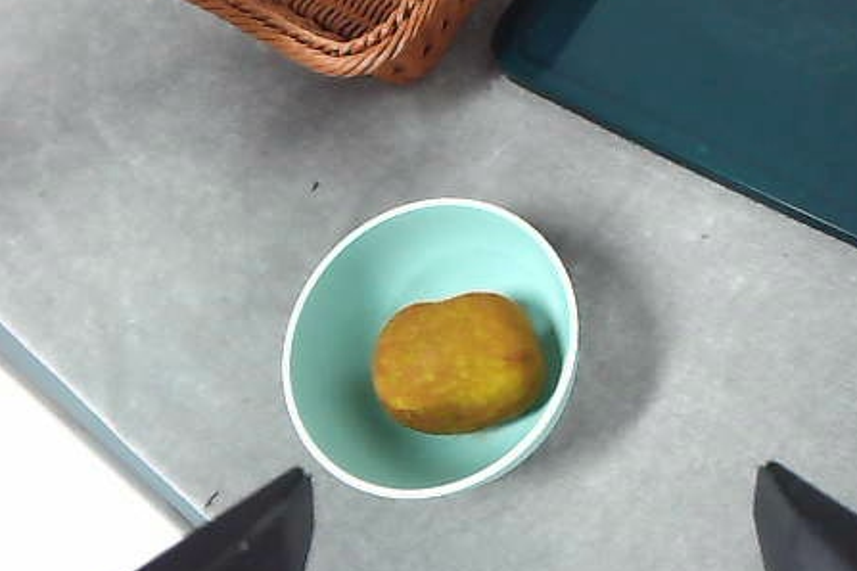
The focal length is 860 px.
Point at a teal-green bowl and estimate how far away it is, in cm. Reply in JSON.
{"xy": [430, 250], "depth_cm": 37.7}
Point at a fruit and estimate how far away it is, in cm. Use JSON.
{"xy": [461, 366], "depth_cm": 33.7}
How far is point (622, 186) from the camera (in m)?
0.395
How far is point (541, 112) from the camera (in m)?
0.422
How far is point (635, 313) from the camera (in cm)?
37.2
